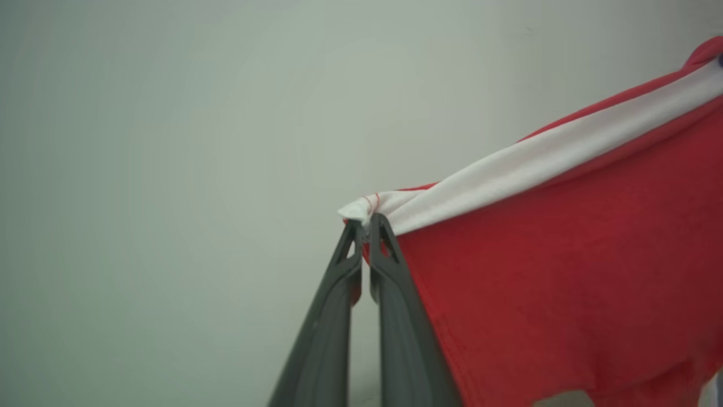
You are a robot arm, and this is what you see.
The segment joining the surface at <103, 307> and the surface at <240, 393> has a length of 25.4 cm.
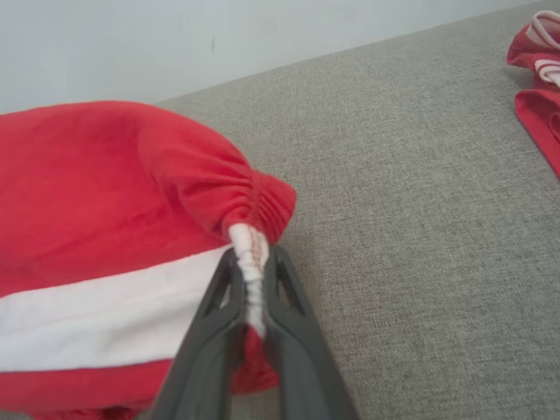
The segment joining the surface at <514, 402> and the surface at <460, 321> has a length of 2.8 cm.
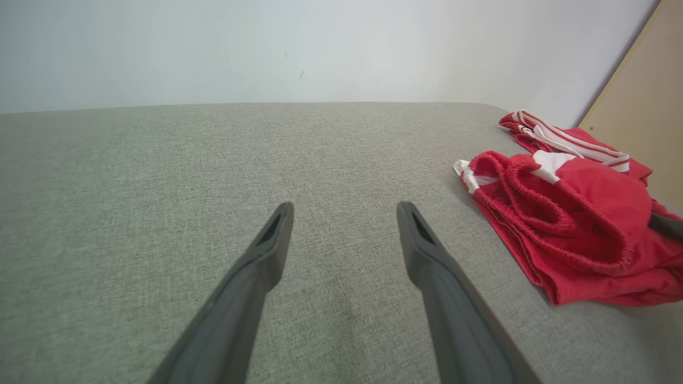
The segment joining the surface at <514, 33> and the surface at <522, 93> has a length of 22.7 cm.
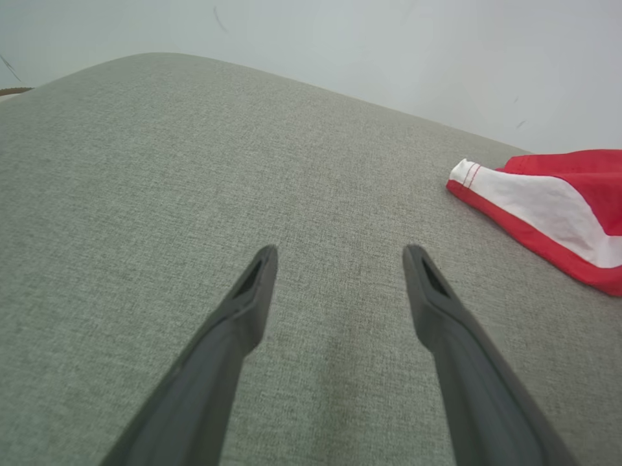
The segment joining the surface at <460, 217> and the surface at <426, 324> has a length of 17.4 cm.
